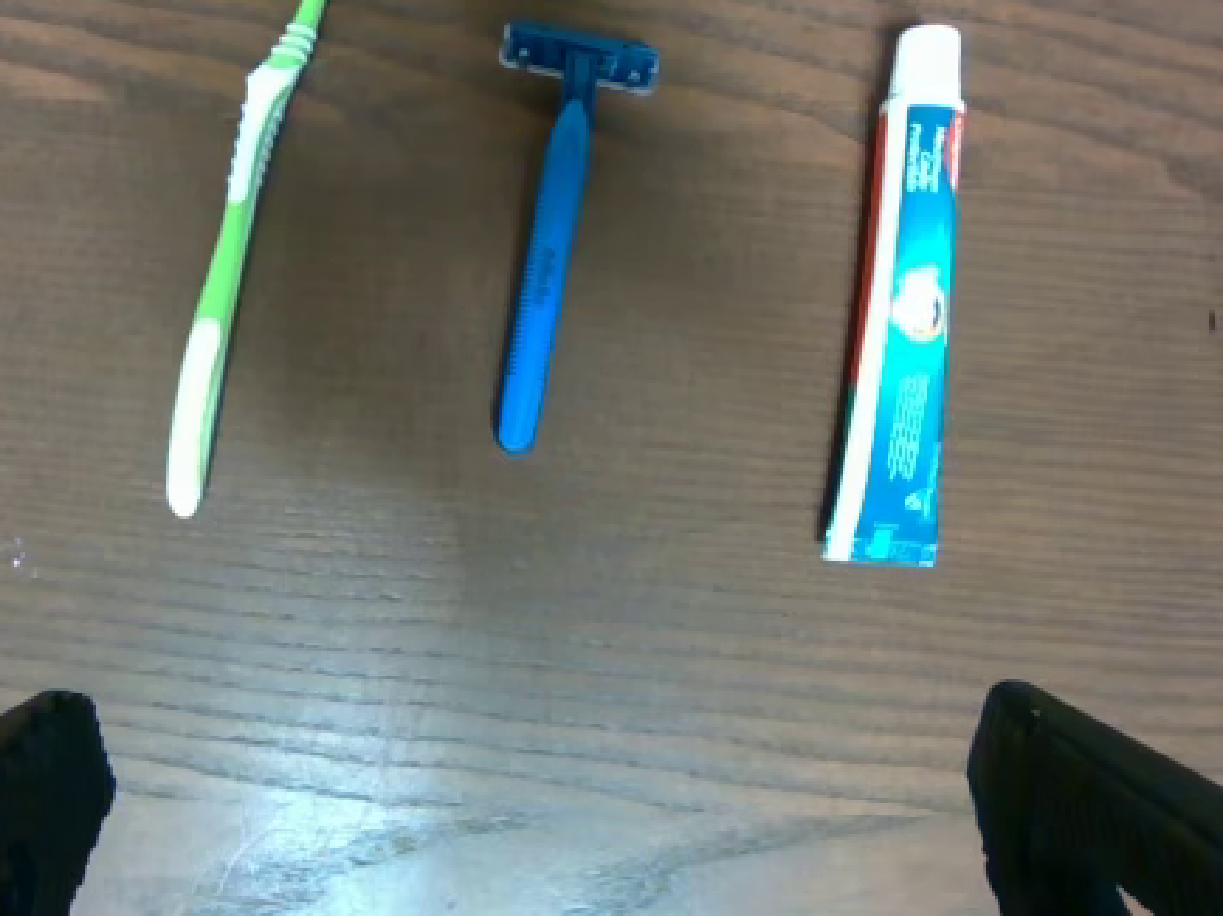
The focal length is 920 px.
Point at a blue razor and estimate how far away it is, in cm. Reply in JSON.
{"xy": [596, 60], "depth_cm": 24.3}
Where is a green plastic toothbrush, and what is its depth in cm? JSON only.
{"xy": [274, 85], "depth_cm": 23.6}
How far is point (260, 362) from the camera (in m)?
0.241
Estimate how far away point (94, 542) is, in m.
0.235
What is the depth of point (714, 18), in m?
0.258
